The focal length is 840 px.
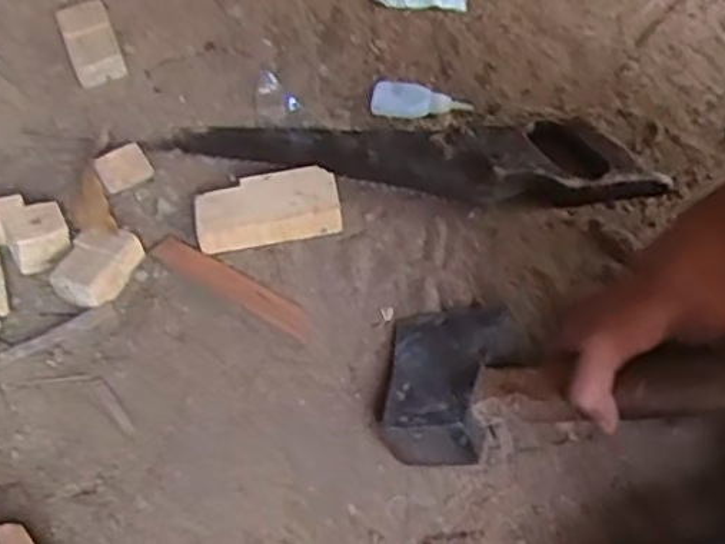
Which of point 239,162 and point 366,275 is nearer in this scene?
point 366,275

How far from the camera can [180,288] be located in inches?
23.23

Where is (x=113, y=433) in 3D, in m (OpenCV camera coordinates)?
(-0.154, 0.100, 0.517)

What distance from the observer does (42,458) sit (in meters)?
0.513

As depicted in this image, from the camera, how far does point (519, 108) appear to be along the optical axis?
71.2cm

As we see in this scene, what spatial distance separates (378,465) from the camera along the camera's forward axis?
50.4 cm

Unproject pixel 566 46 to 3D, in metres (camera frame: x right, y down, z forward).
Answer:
(0.184, -0.203, 0.770)

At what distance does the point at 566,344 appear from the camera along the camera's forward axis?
1.617 feet

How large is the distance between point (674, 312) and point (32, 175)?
1.600 ft

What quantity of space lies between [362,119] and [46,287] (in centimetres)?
28.9

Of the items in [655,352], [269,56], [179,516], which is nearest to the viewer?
[655,352]

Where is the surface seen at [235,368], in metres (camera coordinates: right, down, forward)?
(-0.084, 0.064, 0.555)

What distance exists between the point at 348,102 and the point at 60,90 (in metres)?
0.238

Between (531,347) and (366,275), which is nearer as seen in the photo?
(531,347)

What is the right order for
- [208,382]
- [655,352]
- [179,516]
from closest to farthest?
[655,352] < [179,516] < [208,382]

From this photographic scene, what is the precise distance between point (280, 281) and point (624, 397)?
9.96 inches

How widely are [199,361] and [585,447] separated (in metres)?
0.250

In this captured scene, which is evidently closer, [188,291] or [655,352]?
[655,352]

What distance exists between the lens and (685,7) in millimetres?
798

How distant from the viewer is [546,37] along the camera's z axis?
780 millimetres

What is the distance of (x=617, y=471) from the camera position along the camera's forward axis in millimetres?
498

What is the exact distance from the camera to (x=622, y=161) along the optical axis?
0.639 metres
